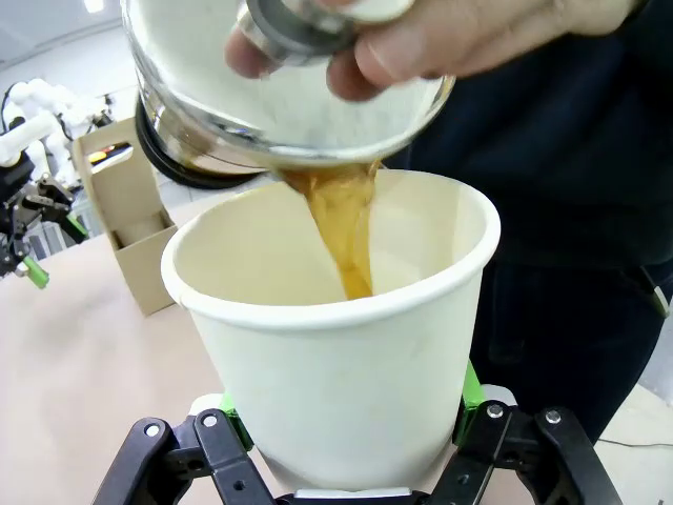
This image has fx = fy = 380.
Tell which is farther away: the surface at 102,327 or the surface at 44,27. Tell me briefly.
Farther: the surface at 44,27
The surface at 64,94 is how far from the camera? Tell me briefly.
5.5 ft from the camera.
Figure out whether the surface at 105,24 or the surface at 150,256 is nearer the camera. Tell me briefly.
Going with the surface at 150,256.
